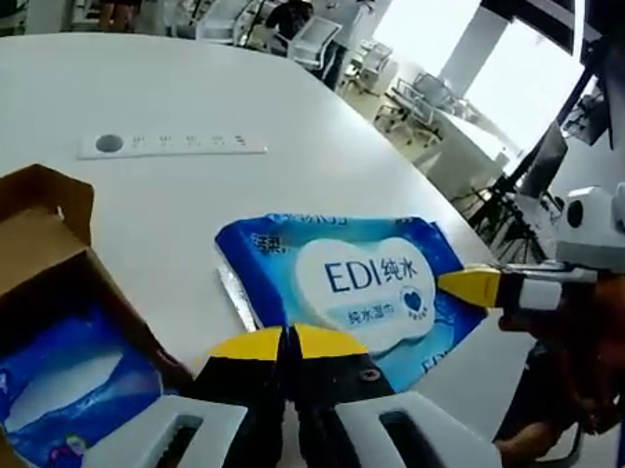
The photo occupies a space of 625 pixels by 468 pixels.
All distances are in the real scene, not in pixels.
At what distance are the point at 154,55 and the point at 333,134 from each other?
492 millimetres

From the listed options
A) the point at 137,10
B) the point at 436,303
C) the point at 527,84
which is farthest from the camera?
the point at 527,84

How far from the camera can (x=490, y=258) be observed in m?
0.592

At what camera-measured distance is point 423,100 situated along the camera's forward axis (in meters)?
3.519

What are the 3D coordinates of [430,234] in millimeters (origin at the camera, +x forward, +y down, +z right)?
(219, 2, 94)

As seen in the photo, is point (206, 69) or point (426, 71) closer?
point (206, 69)

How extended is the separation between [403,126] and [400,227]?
13.195 ft

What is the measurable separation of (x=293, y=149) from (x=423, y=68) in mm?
5014

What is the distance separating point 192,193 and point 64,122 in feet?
0.807

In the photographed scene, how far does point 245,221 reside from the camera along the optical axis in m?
0.146

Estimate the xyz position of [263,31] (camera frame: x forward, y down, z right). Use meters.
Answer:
(2.472, -2.099, -0.486)

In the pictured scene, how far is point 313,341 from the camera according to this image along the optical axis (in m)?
0.100

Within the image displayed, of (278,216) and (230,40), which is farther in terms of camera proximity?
(230,40)

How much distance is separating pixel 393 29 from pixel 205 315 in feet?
18.999

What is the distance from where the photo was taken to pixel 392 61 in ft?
13.122

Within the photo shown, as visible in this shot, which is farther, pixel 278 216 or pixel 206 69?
pixel 206 69

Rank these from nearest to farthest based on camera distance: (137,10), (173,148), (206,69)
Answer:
(173,148) < (206,69) < (137,10)

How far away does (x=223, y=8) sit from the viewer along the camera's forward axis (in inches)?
72.32

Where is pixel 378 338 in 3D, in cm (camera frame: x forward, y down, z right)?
(14.8, 5.7, 3.6)

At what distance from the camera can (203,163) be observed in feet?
1.233

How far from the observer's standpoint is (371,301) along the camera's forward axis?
0.158 m

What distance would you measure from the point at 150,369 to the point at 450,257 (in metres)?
0.228

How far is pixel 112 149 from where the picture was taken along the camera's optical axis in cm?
30.8
